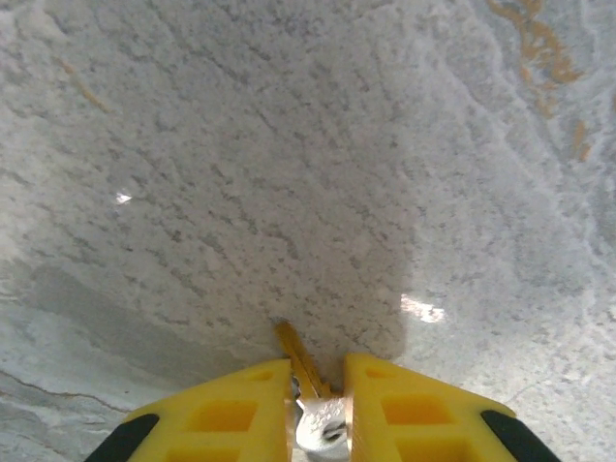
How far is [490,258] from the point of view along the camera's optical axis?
0.275 feet

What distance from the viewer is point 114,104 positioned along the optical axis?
0.07 metres

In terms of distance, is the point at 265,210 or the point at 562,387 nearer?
the point at 265,210

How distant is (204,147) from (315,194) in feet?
0.07

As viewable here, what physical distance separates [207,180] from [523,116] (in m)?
0.06

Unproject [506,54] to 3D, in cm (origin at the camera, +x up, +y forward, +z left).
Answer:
(3.2, 6.7, -3.6)

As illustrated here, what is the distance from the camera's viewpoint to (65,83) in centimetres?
6.4

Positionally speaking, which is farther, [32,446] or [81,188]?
[32,446]

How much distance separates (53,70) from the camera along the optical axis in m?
0.06

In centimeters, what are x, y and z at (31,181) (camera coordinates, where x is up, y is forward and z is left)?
(0.9, 6.9, 5.1)

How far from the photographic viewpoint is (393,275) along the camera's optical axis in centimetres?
8.3

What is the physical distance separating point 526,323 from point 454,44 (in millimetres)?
67

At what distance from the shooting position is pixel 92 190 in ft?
0.23

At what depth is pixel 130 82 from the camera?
64 millimetres

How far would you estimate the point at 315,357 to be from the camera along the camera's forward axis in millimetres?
91

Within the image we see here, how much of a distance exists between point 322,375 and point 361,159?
0.176 ft

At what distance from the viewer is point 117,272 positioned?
0.08 m

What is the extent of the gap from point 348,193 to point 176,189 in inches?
1.30

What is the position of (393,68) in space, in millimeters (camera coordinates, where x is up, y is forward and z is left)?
(29, 67, -15)

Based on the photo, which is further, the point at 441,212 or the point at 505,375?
the point at 505,375
